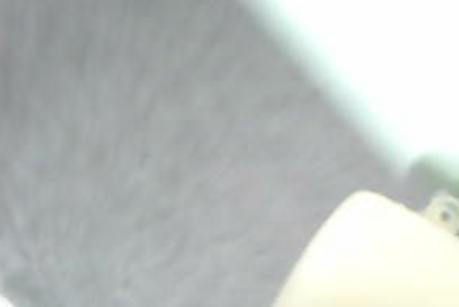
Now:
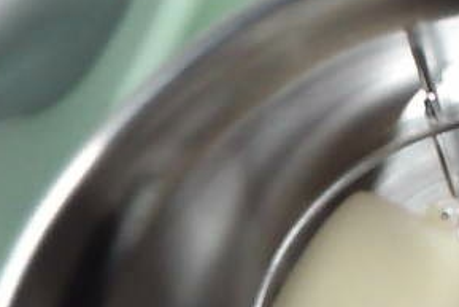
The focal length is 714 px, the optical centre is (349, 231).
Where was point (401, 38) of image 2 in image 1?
out of view
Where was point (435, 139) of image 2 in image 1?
out of view
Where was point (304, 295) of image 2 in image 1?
moved
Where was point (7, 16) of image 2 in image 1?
out of view
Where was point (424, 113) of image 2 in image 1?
out of view
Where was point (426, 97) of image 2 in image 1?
out of view
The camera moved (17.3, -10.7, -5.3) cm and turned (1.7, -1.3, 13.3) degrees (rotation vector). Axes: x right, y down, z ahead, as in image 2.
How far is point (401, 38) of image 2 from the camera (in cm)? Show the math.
Match in image 1: out of view, so can't triangulate
Depth ~ 10.7 cm
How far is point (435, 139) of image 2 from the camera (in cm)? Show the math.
Match in image 1: out of view, so can't triangulate
Depth ~ 13.7 cm
